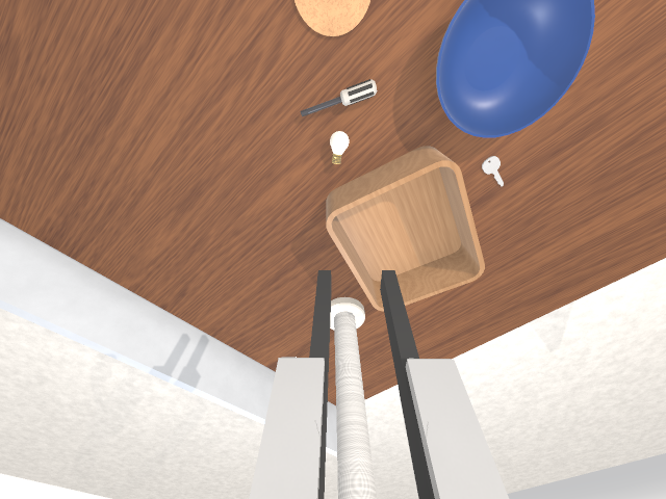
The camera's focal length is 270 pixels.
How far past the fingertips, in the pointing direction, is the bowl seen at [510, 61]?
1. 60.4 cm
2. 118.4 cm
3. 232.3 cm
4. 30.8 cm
4

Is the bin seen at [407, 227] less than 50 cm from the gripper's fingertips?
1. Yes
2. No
1

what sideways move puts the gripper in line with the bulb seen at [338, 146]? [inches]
left: 0.4 in

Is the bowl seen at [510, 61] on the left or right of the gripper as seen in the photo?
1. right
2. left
1

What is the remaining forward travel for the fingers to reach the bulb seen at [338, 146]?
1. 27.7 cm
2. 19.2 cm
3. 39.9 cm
1

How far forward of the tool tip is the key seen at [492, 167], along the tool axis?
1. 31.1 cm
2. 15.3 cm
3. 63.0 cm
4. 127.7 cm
1

